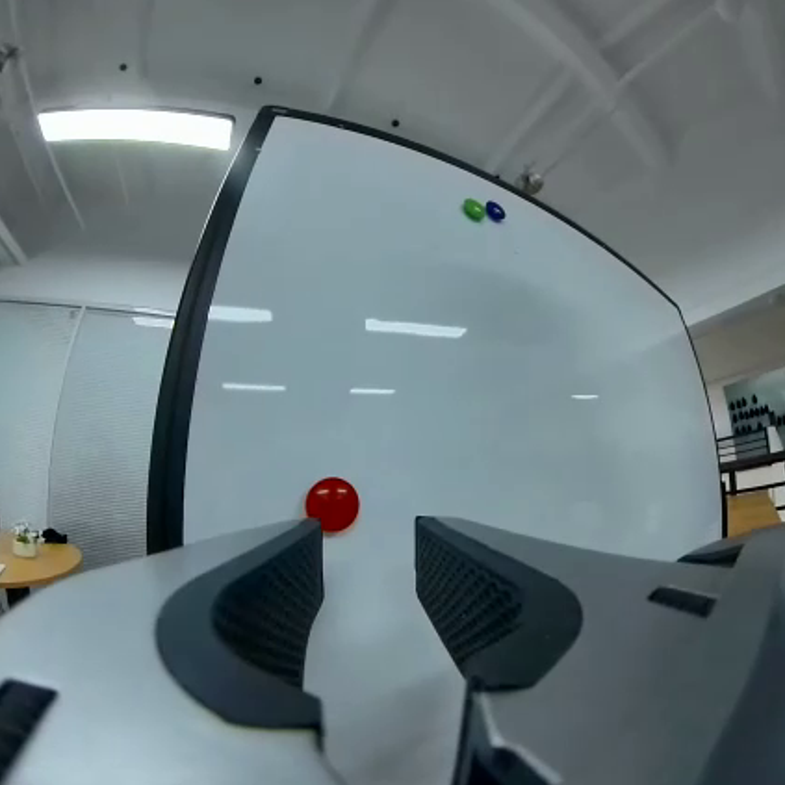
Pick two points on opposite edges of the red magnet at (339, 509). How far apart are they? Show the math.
Real size ≈ 3.2 cm
Edge pixels: (312, 487), (356, 523)
Apparent size = √((356 − 312)² + (523 − 487)²) = 57 px
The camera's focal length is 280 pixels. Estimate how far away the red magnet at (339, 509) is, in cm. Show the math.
Distance = focal length × real size / apparent size = 280 × 3.2 / 57 = 15.7 cm
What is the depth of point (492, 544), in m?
0.073
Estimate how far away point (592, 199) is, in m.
2.234
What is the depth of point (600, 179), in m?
1.999
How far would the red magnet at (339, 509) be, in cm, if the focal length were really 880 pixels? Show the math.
Distance = focal length × real size / apparent size = 880 × 3.2 / 57 = 49.4 cm
